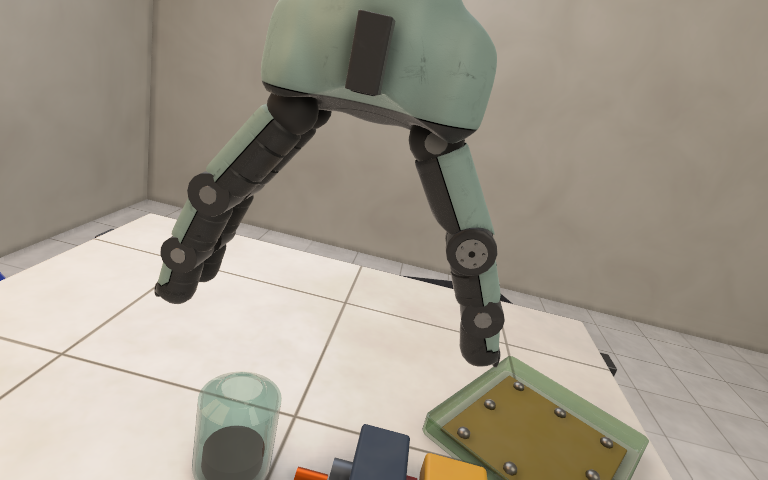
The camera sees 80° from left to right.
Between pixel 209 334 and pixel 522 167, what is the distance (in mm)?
2354

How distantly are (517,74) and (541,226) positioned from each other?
2.933 ft

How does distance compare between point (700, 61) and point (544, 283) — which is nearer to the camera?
point (700, 61)

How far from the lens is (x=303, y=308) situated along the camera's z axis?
0.729m

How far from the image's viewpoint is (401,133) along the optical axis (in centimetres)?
267.3

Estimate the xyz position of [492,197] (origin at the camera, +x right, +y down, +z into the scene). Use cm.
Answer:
(65.2, -25.5, 273.1)

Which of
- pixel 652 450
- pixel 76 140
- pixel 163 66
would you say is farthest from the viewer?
pixel 163 66

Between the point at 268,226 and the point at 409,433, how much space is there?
101.99 inches

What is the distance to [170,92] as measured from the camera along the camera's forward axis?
2762mm

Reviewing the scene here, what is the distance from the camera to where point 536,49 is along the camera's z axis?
8.006 ft

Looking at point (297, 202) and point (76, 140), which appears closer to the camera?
point (76, 140)

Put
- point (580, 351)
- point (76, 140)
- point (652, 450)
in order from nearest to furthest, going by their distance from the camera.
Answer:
point (652, 450), point (580, 351), point (76, 140)

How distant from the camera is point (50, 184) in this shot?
219.6 cm

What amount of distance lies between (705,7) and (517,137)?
42.50 inches

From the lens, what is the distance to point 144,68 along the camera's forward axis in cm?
267.0

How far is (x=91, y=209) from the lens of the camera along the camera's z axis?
2.520 m

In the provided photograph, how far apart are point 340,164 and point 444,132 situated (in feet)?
8.590

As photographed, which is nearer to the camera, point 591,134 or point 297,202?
point 591,134

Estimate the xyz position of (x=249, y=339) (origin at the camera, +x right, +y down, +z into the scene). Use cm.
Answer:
(-18.5, 13.7, 62.5)

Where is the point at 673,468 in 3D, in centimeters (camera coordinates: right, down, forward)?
(107.6, 85.0, 169.0)

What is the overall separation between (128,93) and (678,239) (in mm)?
3297

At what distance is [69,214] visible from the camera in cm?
236.6

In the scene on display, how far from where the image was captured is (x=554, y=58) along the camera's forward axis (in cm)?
244.4
